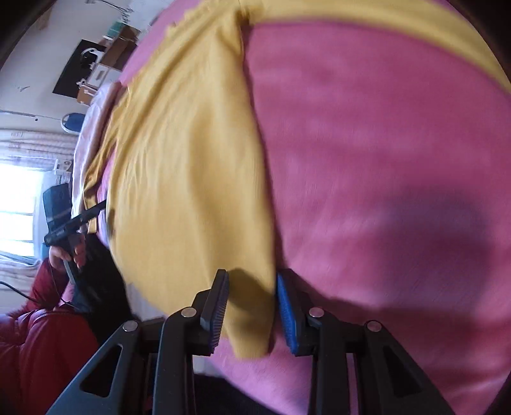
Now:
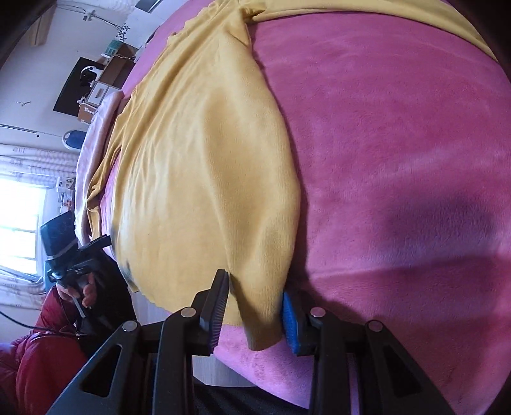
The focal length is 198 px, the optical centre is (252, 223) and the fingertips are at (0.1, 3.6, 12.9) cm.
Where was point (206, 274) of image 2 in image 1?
[186, 283]
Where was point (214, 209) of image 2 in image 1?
[196, 231]
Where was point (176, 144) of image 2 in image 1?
[165, 154]
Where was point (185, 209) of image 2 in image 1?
[172, 224]
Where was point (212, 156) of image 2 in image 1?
[196, 178]
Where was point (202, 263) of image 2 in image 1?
[185, 275]
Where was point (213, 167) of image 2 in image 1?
[196, 190]
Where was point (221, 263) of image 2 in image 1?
[200, 279]
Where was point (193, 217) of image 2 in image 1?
[179, 233]
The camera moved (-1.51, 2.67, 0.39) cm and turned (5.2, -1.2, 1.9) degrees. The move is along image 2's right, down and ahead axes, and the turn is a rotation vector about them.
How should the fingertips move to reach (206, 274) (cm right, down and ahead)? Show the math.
Same point in image 1: (186, 283)
Lens distortion: too large to triangulate
Depth by eye ≈ 14.4 cm
Right of the camera ≈ -3.5 cm
Down from the camera ≈ 3.9 cm
Offset = (right, down, depth) - fingertips = (-3.5, 3.9, 14.4) - (0.1, 3.6, 12.9) = (-3.6, 0.3, 1.5) cm
Is that point where the fingertips would close? maybe
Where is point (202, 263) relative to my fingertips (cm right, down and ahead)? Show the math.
Same point in image 1: (185, 275)
Lens distortion: too large to triangulate
Depth by eye ≈ 14.7 cm
Right of the camera ≈ -3.8 cm
Down from the camera ≈ 3.1 cm
Offset = (right, down, depth) - fingertips = (-3.8, 3.1, 14.7) - (0.1, 3.6, 12.9) = (-3.9, -0.5, 1.8) cm
Is that point where the fingertips would close? no
